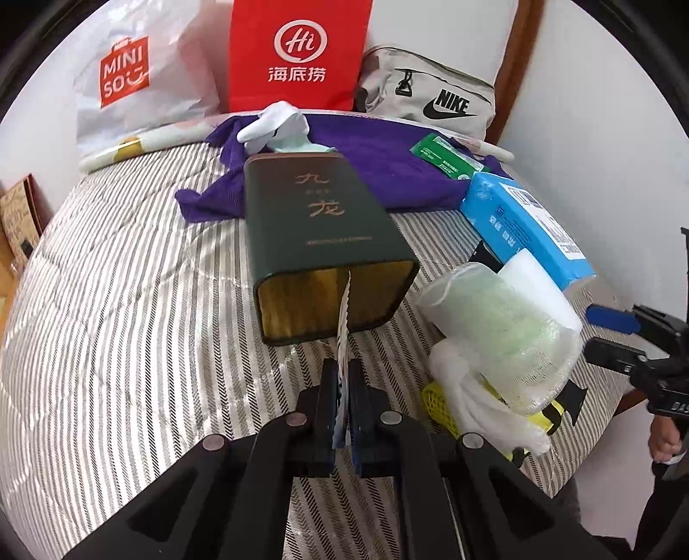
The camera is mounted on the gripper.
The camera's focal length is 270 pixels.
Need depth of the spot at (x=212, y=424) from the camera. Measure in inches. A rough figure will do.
Its depth is about 5 in.
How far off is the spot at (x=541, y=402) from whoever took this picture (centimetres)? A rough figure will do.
I'd say 9 cm.
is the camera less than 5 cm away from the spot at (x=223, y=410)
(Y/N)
N
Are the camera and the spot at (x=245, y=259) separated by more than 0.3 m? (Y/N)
N
